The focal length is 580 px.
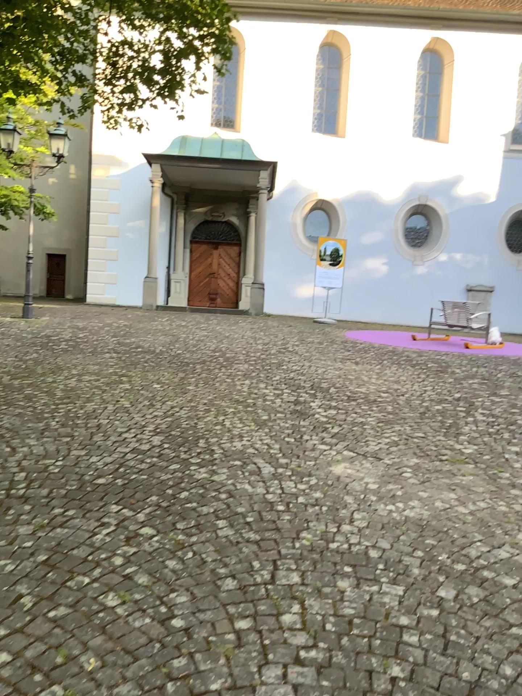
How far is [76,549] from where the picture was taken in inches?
102

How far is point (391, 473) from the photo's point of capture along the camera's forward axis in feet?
12.9

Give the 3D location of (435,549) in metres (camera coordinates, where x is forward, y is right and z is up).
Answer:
(2.79, 0.85, -1.01)

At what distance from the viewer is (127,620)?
82.7 inches

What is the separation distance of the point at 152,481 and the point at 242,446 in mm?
978

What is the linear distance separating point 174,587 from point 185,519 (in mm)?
647

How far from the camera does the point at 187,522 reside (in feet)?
9.66

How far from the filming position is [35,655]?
189cm

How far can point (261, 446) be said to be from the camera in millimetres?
4348

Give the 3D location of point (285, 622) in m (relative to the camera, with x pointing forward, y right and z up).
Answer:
(2.13, 0.09, -1.04)

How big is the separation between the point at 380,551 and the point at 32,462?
87.7 inches

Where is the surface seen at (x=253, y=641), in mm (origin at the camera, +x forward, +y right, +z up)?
(2018, -25, -1054)

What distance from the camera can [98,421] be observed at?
15.2 feet

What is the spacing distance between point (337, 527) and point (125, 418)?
2.35 m

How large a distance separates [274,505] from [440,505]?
3.20ft

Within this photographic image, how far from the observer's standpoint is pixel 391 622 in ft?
7.11

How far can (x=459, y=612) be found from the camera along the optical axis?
7.40 ft
